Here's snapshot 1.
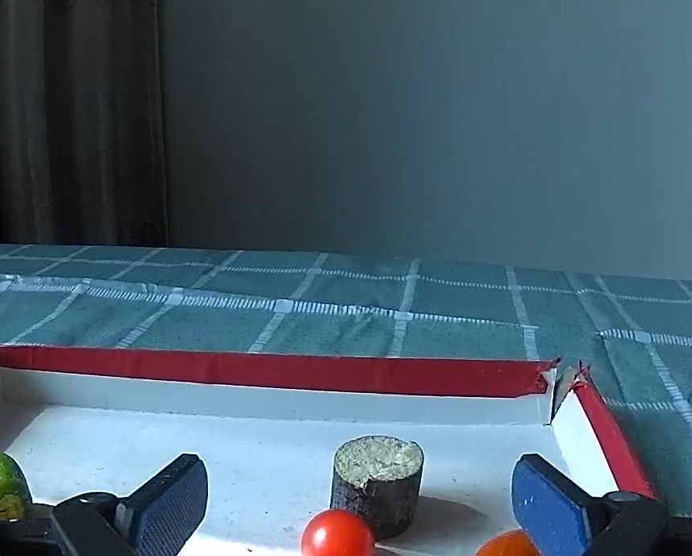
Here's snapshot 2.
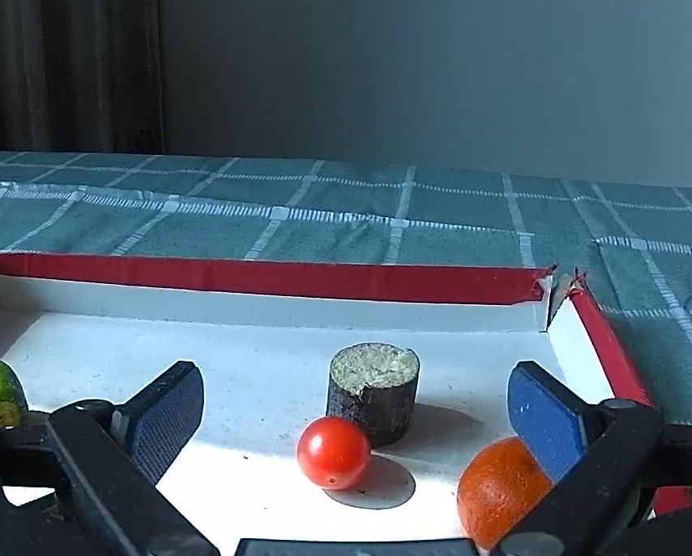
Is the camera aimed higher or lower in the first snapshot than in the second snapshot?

higher

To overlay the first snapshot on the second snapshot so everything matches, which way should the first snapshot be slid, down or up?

up

